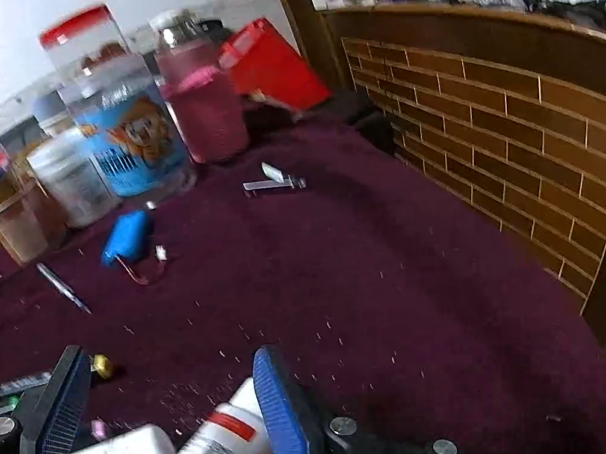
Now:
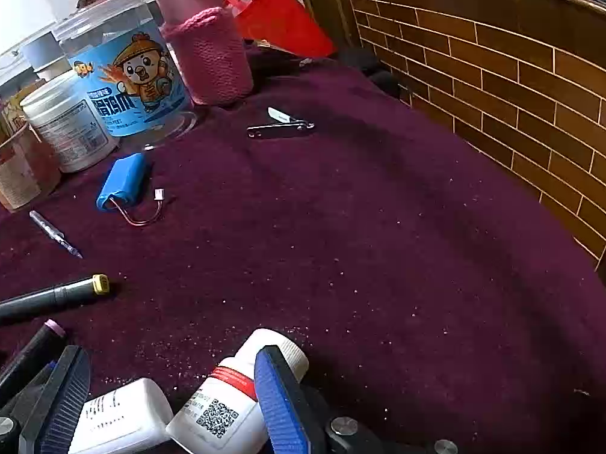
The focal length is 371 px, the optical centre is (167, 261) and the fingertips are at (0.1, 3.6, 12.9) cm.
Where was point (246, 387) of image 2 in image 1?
[240, 429]
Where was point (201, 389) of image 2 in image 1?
[200, 432]
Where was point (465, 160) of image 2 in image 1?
[444, 212]
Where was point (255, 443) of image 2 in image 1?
out of view
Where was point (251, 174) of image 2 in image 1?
[247, 233]
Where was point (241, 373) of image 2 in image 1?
[236, 418]
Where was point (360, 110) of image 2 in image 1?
[348, 166]
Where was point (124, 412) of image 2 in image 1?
out of view
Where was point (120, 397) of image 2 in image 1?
[128, 441]
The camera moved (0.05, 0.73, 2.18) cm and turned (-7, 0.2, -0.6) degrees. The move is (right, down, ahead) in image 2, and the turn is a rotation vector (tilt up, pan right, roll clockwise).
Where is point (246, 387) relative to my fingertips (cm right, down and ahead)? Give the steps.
Match in image 1: (240, 429)
Lens distortion: too large to triangulate
Depth by eye ~ 12.3 cm
Right of the camera ~ 2.8 cm
Down from the camera ~ 4.4 cm
Offset = (right, down, depth) - fingertips = (2.8, 4.4, 12.3) - (0.1, 3.6, 12.9) = (2.7, 0.8, -0.6) cm
Is that point where the fingertips would close? maybe
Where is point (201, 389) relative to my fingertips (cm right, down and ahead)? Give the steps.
Match in image 1: (200, 432)
Lens distortion: too large to triangulate
Depth by eye ~ 13.3 cm
Right of the camera ~ 1.3 cm
Down from the camera ~ 4.8 cm
Offset = (right, down, depth) - fingertips = (1.3, 4.8, 13.3) - (0.1, 3.6, 12.9) = (1.2, 1.2, 0.4) cm
Is that point where the fingertips would close? maybe
